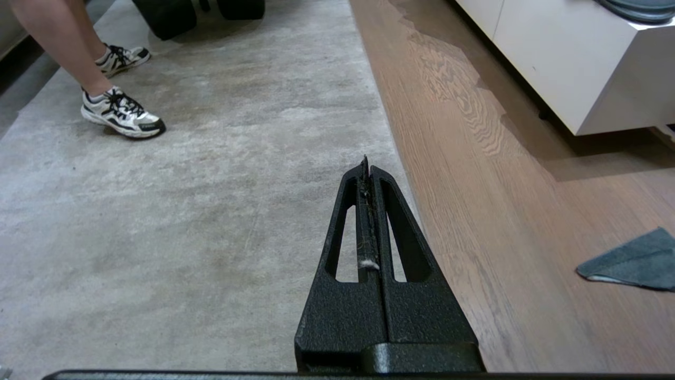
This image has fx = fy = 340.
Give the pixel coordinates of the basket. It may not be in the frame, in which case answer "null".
null
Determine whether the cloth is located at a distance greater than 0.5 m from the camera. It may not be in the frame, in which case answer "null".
Yes
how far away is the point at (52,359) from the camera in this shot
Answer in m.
0.749 m
